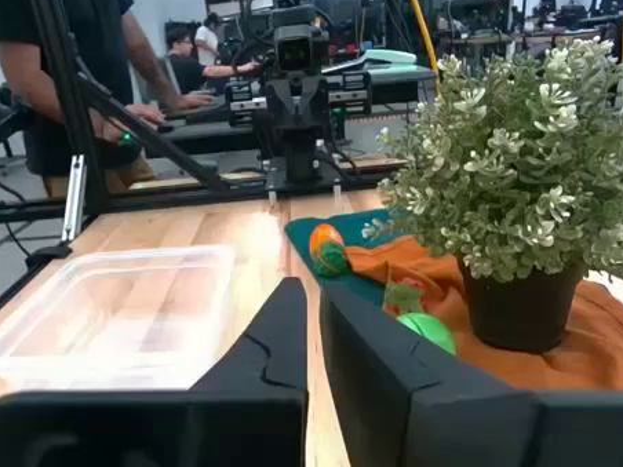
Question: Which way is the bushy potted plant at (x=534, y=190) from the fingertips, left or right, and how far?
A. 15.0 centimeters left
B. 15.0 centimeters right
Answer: B

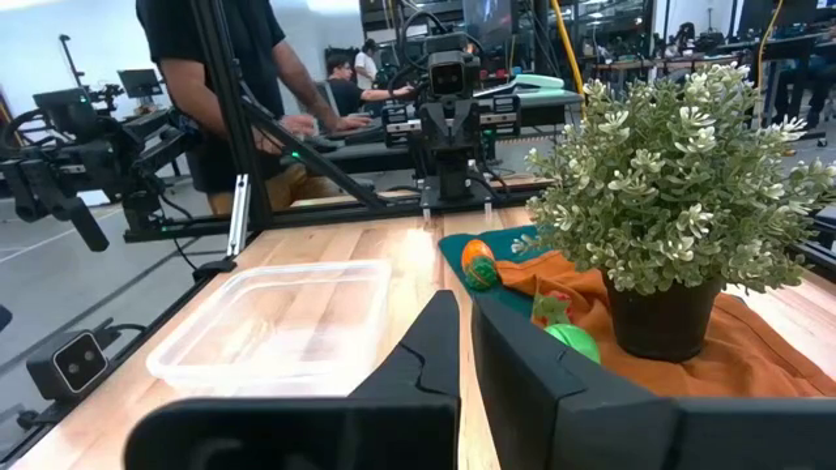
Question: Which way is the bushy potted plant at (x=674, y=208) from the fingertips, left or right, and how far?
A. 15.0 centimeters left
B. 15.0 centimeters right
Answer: B

